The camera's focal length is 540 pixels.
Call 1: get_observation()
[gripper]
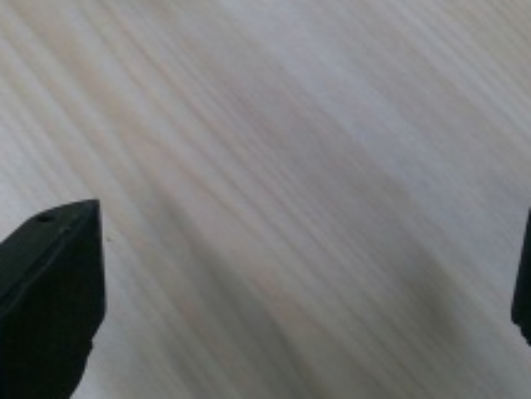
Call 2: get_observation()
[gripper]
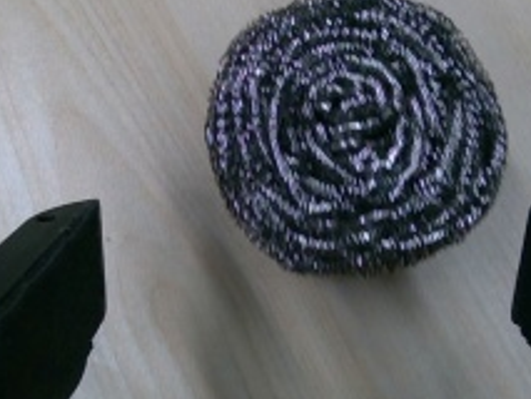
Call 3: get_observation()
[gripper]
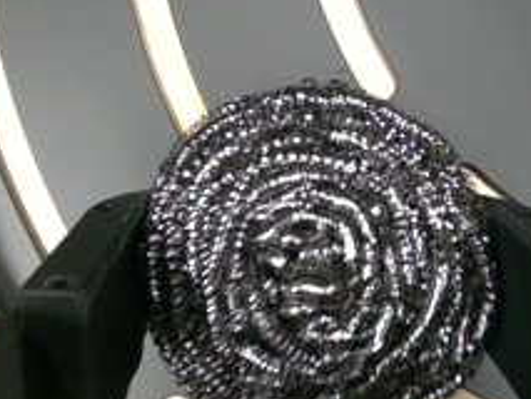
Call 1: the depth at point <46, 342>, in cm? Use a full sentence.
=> Relative to the camera, point <46, 342> sits at a depth of 7.2 centimeters.
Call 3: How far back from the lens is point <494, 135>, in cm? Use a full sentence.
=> Point <494, 135> sits 12.0 centimeters from the camera.
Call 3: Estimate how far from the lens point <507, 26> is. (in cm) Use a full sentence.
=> The picture puts point <507, 26> at a depth of 12.0 centimeters.
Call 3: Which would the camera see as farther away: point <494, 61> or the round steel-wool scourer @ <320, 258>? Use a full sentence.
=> Between point <494, 61> and the round steel-wool scourer @ <320, 258>, the one lying at greater depth is point <494, 61>.
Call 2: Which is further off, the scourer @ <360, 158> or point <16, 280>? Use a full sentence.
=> When the scourer @ <360, 158> and point <16, 280> are compared by camera distance, the farther is the scourer @ <360, 158>.
